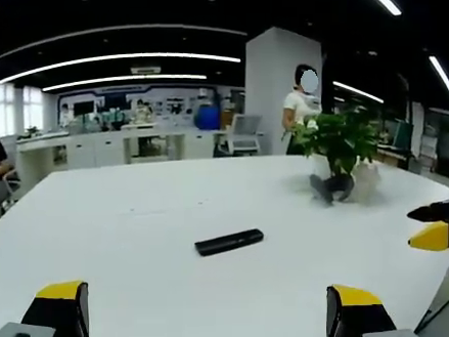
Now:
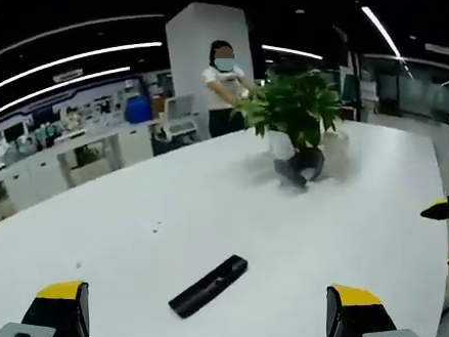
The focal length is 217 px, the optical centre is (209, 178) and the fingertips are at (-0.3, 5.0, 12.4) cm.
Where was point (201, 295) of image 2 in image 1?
[223, 246]
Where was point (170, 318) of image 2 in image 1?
[192, 255]
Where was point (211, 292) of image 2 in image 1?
[230, 246]
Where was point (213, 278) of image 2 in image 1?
[235, 237]
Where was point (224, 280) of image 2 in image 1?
[243, 241]
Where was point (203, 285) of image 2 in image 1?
[225, 239]
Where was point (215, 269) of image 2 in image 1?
[238, 233]
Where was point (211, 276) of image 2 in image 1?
[233, 236]
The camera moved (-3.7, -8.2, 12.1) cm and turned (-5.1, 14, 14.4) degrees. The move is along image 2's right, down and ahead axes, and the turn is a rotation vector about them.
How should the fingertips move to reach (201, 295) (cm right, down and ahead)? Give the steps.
In image 1: (223, 246)
Lens distortion: too large to triangulate
Depth by eye ≈ 30.1 cm
Right of the camera ≈ -1.2 cm
Down from the camera ≈ 18.0 cm
Offset = (right, down, depth) − fingertips = (-1.2, 18.0, 30.1) − (-0.3, 5.0, 12.4) = (-0.9, 13.0, 17.7) cm
Would the fingertips close on that exact spot? no
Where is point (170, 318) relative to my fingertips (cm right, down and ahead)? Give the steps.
In image 1: (192, 255)
Lens distortion: too large to triangulate
Depth by eye ≈ 27.5 cm
Right of the camera ≈ -6.0 cm
Down from the camera ≈ 21.0 cm
Offset = (right, down, depth) − fingertips = (-6.0, 21.0, 27.5) − (-0.3, 5.0, 12.4) = (-5.7, 16.0, 15.1) cm
Would the fingertips close on that exact spot? no
